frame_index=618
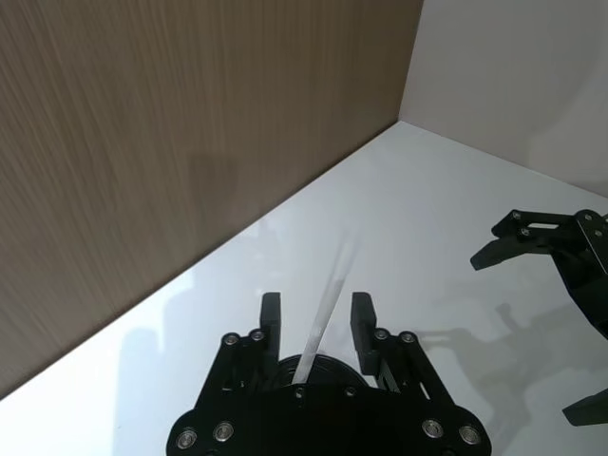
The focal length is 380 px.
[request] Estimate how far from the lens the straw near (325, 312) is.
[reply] around 412 millimetres
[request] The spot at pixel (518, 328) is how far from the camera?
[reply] around 399 millimetres
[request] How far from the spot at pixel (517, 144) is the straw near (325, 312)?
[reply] around 459 millimetres
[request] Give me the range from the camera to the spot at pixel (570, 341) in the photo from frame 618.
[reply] around 390 millimetres
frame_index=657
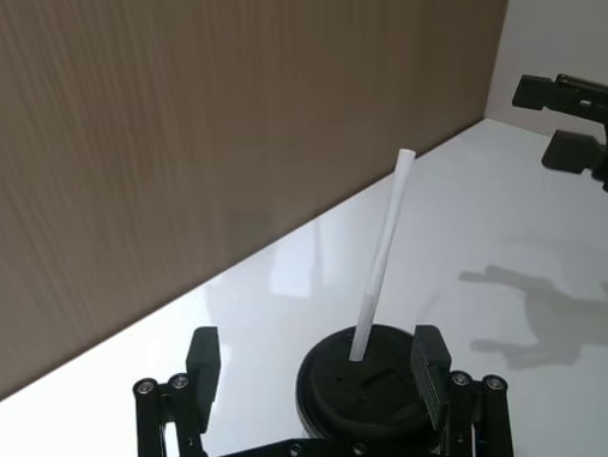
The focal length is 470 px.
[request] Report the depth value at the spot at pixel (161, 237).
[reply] around 421 millimetres
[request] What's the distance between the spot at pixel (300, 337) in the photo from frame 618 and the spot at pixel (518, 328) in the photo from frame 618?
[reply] around 236 millimetres
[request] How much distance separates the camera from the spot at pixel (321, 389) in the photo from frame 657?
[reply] around 249 millimetres
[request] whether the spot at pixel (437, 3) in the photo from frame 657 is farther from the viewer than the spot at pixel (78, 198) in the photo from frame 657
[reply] yes
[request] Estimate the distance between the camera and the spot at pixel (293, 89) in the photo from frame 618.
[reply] around 447 millimetres
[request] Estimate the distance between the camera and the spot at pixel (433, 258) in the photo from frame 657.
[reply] around 494 millimetres
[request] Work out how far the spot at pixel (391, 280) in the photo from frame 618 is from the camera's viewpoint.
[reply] around 446 millimetres
